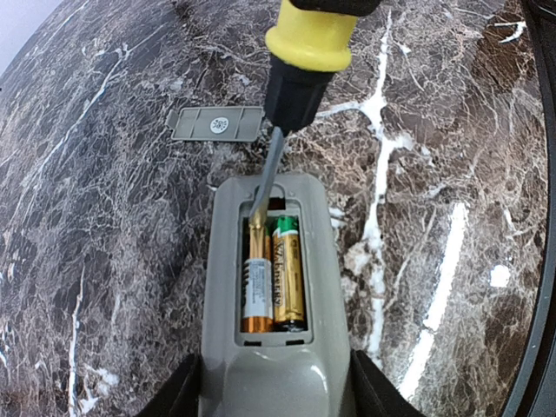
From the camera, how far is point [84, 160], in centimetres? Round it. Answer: 19 cm.
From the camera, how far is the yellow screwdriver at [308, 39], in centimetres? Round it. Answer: 5 cm.
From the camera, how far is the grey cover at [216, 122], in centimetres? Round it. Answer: 17 cm.
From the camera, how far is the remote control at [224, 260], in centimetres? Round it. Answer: 11 cm.
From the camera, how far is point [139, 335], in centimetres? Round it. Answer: 14 cm.
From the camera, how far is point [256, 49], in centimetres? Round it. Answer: 19 cm.
